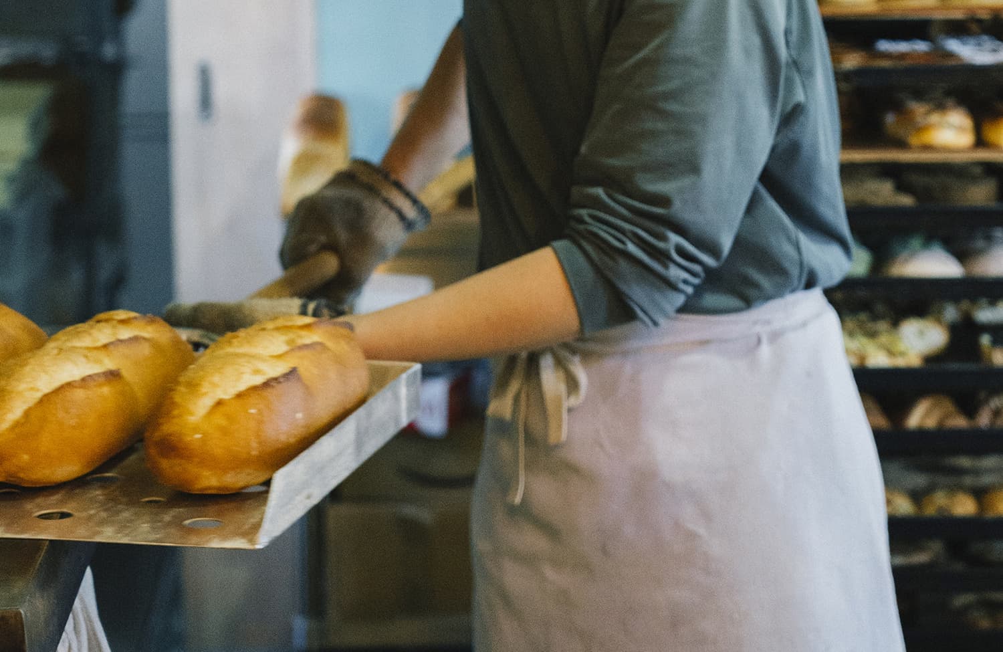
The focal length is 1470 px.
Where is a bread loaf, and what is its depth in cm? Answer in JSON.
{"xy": [256, 404], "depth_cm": 137.3}
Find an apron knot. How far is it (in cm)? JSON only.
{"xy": [537, 396], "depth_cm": 182.0}
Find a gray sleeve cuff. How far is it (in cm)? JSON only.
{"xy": [591, 290], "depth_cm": 159.1}
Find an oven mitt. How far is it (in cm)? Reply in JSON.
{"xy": [353, 226], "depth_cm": 192.5}
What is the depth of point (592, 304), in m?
1.597
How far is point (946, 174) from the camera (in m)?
2.914
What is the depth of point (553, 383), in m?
1.786
